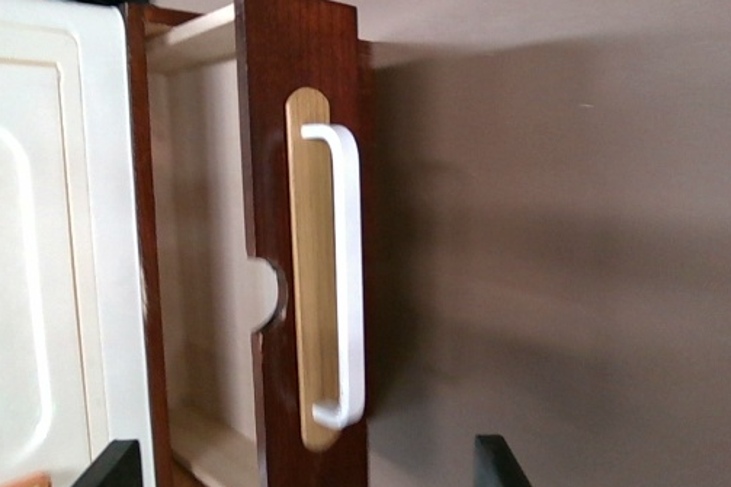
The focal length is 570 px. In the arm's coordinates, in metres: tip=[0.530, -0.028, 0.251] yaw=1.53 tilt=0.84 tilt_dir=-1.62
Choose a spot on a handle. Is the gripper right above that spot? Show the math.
Handle: pixel (333, 415)
Spot straight below the gripper: (640, 277)
Gap right in the image ≈ -0.110 m
Gap up in the image ≈ -0.076 m
Image right, in the arm's axes = (cos(yaw), sin(yaw)) = (cos(1.53), sin(1.53)) = (0.041, 0.999)
Image up, in the arm's axes = (-sin(yaw), cos(yaw)) = (-0.999, 0.041)
Move = gap right · image right + gap up · image up = -0.110 · (0.041, 0.999) + (-0.076) · (-0.999, 0.041) = (0.071, -0.113) m
Target = tip + move = (0.530, -0.028) + (0.071, -0.113) = (0.601, -0.141) m
Distance to move = √(0.071² + (-0.113)²) = 0.133 m
Lined up (within 0.02 m)? 0.133 ≥ 0.02, so no
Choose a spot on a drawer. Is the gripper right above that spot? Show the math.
Drawer: pixel (301, 465)
Spot straight below the gripper: (640, 277)
Gap right in the image ≈ -0.124 m
Gap up in the image ≈ -0.108 m
Image right, in the arm's axes = (cos(yaw), sin(yaw)) = (cos(1.53), sin(1.53)) = (0.041, 0.999)
Image up, in the arm's axes = (-sin(yaw), cos(yaw)) = (-0.999, 0.041)
Move = gap right · image right + gap up · image up = -0.124 · (0.041, 0.999) + (-0.108) · (-0.999, 0.041) = (0.103, -0.128) m
Target = tip + move = (0.530, -0.028) + (0.103, -0.128) = (0.633, -0.156) m
Distance to move = √(0.103² + (-0.128)²) = 0.164 m
Lined up (within 0.02 m)? 0.164 ≥ 0.02, so no
